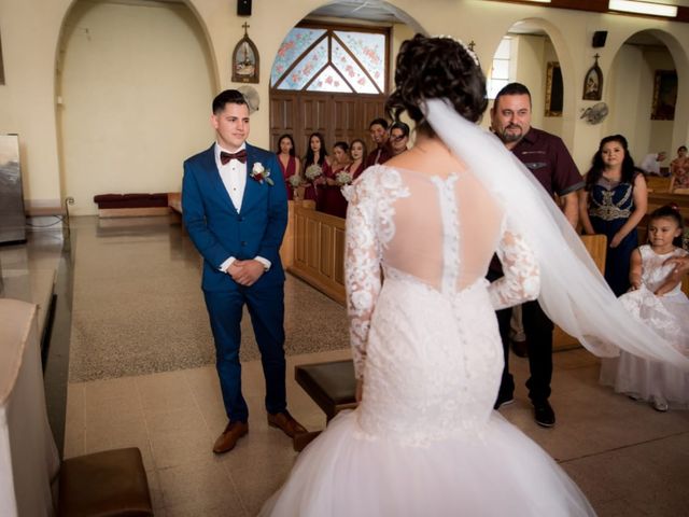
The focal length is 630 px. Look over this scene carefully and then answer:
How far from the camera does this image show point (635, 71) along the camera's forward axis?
15992mm

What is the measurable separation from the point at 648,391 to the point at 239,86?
294 inches

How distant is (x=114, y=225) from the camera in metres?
11.5

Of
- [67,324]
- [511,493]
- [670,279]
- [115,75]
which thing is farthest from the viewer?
[115,75]

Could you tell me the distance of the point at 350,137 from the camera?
1405cm

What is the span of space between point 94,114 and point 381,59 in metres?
6.22

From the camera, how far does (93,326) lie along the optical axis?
212 inches

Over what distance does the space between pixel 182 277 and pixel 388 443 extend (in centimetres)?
591

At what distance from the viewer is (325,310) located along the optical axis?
5.98 metres

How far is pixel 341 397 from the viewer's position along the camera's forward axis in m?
2.59

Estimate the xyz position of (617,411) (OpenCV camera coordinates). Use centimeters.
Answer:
(163, 92, 376)

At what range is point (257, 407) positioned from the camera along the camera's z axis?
375 cm

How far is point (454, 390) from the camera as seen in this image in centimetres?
171

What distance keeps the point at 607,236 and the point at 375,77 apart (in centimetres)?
999

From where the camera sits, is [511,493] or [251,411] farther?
[251,411]

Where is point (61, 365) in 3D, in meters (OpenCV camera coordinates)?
(-2.03, 0.77, 4.50)

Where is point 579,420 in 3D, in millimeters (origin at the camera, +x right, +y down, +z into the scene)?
(1360, 937, 3629)

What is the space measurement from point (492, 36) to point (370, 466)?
10592 mm

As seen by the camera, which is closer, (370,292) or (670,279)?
(370,292)

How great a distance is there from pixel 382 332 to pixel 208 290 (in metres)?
1.57

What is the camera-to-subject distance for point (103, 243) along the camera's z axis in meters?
9.51

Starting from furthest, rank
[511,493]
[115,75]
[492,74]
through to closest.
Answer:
[492,74] → [115,75] → [511,493]

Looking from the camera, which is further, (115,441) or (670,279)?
(670,279)
